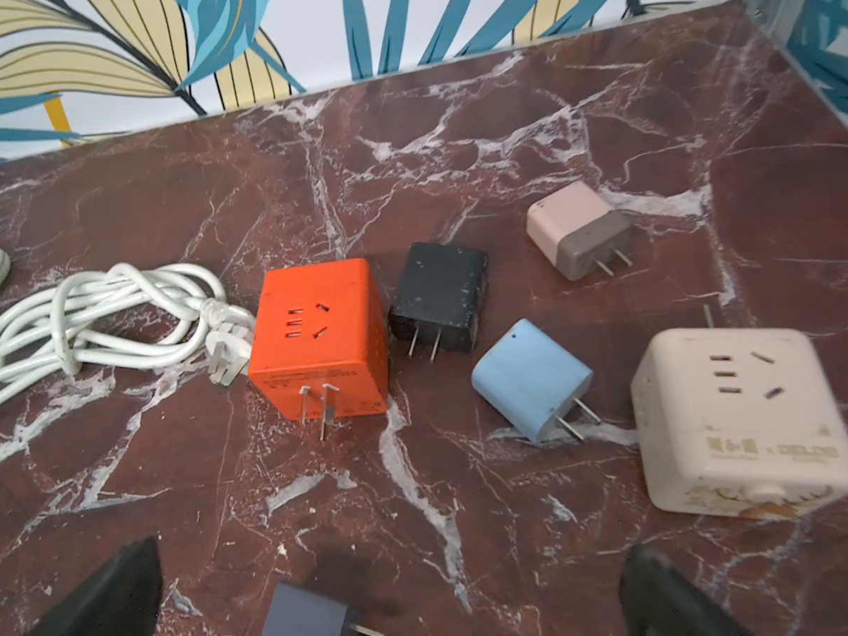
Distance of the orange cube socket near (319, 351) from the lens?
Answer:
The orange cube socket near (319, 351) sits about 0.228 m away.
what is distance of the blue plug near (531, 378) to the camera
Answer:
It's 0.232 m away.
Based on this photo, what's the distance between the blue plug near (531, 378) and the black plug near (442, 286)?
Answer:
Looks like 0.069 m.
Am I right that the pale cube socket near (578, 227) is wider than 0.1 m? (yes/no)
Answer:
no
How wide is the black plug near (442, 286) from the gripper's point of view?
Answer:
The black plug near (442, 286): about 0.048 m.
